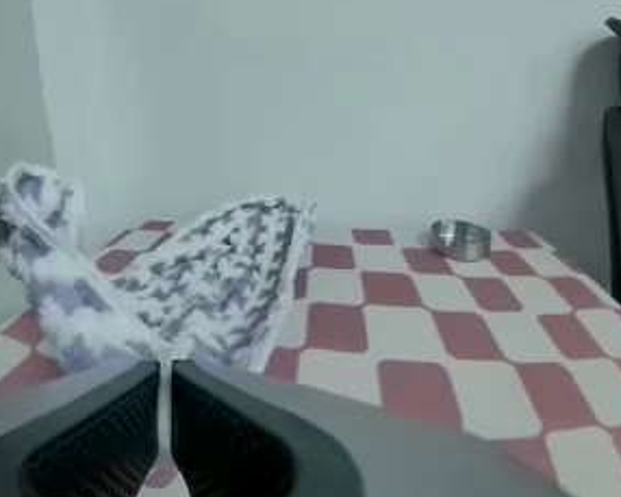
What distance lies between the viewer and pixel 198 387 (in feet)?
0.28

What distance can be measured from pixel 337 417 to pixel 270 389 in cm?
2.1

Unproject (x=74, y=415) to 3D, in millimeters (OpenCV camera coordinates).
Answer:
(-49, 41, 58)

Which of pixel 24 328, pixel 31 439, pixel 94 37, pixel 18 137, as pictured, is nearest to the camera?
pixel 31 439

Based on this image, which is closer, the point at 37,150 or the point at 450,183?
the point at 37,150

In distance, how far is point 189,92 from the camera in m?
0.56

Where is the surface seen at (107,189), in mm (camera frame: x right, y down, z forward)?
(-429, -123, 601)

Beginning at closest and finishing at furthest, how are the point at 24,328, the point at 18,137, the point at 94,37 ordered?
1. the point at 24,328
2. the point at 18,137
3. the point at 94,37

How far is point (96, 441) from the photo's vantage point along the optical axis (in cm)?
6.2

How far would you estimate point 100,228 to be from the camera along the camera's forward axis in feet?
1.96

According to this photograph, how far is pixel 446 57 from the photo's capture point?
564mm

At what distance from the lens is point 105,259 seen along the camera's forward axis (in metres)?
0.45

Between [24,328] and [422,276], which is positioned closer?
[24,328]

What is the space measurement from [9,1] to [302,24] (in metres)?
0.55

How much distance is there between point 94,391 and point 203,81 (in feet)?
2.04

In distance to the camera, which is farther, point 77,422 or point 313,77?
point 313,77

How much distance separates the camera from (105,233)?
612 millimetres

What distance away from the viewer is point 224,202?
0.65m

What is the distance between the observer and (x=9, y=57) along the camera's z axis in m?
0.35

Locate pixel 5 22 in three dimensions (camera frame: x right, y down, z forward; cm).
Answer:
(-50.9, -41.4, 32.0)

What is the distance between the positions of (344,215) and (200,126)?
33.2 cm

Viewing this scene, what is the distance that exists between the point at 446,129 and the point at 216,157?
440 mm

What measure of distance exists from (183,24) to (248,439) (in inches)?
26.68
